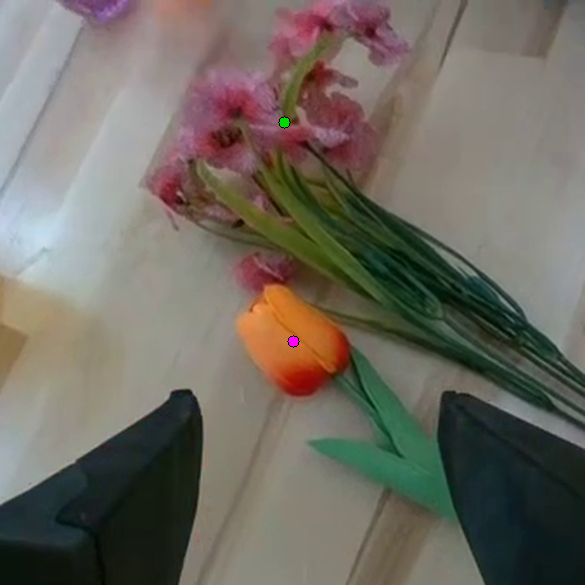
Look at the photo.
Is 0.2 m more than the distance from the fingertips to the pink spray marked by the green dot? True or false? true
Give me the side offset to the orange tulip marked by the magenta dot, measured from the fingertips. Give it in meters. 0.002 left
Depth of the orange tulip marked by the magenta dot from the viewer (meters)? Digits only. 0.218
